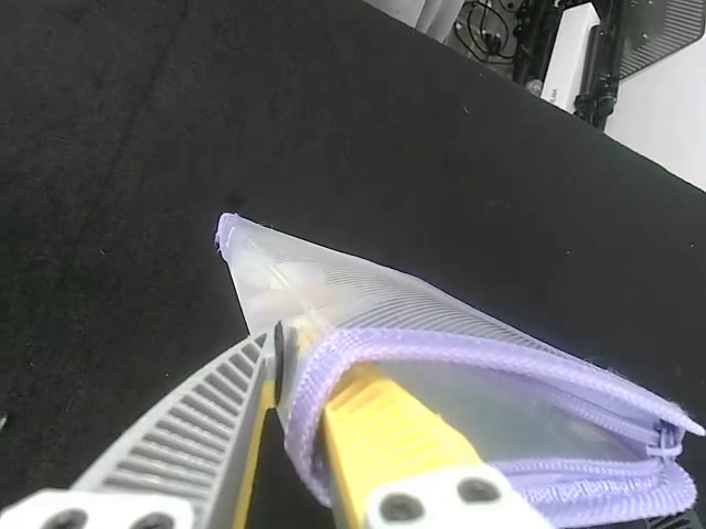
<question>How much farther away does the spot at pixel (x=617, y=165) sit than the spot at pixel (x=291, y=158)? (Unit: cm)</question>
<answer>By about 7.3 cm.</answer>
<question>How much farther away does the spot at pixel (x=59, y=237) sit than the spot at pixel (x=397, y=470)? (Unit: cm)</question>
<answer>By about 20.3 cm.</answer>
<question>How much farther away does the spot at pixel (x=477, y=283) sit than the spot at pixel (x=258, y=501)? (Unit: cm)</question>
<answer>By about 5.9 cm.</answer>
